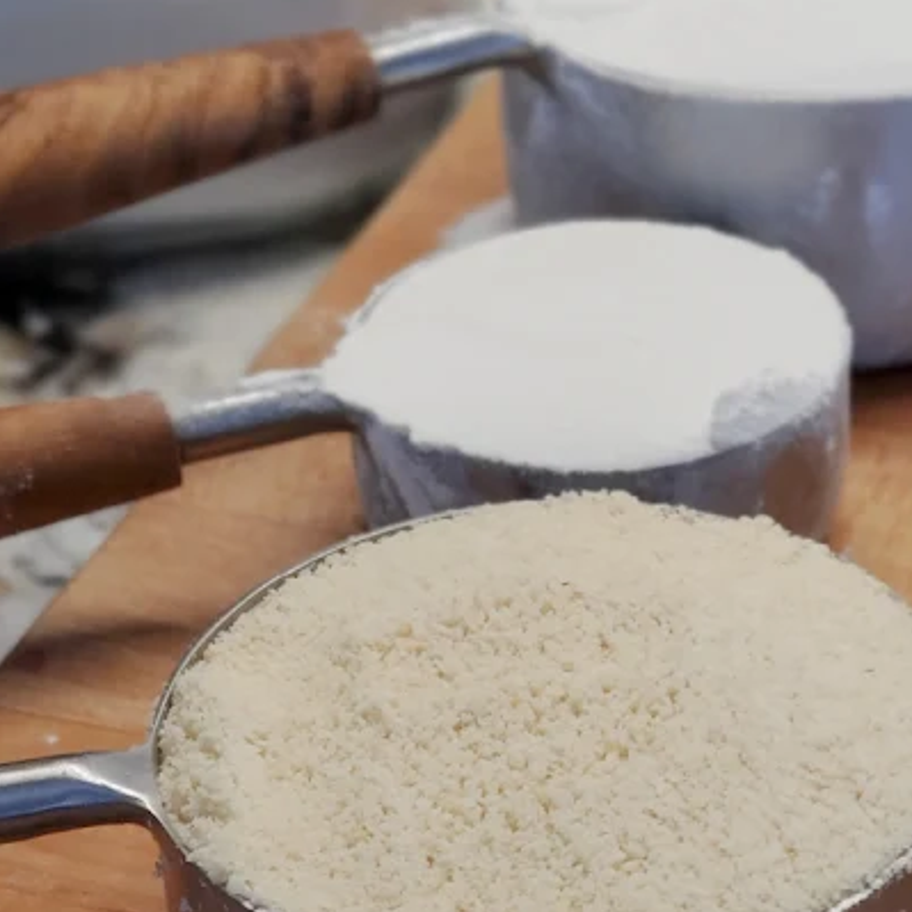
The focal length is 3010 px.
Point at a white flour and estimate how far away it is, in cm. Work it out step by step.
Position in the image: (595, 346)
Edge pixels: (325, 364), (846, 337)
Size in pixels = √((846 − 325)² + (364 − 337)²) = 522 px
Physical size ≈ 6.2 cm
Depth = focal length × physical size / size in pixels = 3010 × 6.2 / 522 = 35.8 cm
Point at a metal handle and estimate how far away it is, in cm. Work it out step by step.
Position in the image: (261, 417)
Edge pixels: (177, 433), (341, 398)
Size in pixels = √((341 − 177)² + (433 − 398)²) = 168 px
Physical size ≈ 2.0 cm
Depth = focal length × physical size / size in pixels = 3010 × 2.0 / 168 = 35.8 cm
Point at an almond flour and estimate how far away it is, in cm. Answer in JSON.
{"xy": [565, 741], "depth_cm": 28.5}
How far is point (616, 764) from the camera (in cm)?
28.3
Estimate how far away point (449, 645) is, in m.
0.30
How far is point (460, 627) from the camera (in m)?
0.30
